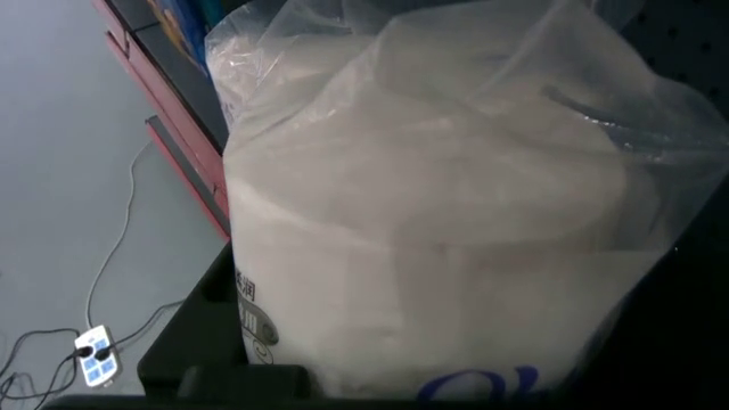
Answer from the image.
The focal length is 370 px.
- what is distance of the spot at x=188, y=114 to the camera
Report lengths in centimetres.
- That's 51.6 cm.
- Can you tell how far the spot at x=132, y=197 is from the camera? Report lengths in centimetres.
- 151.5 cm from the camera.
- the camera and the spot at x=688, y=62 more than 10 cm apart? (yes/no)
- yes
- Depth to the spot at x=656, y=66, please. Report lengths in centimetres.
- Estimated at 29.3 cm.
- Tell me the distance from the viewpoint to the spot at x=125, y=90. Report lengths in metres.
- The camera is 1.881 m from the spot at x=125, y=90.
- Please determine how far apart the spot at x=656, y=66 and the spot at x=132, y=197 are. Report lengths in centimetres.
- It's about 168.8 cm.
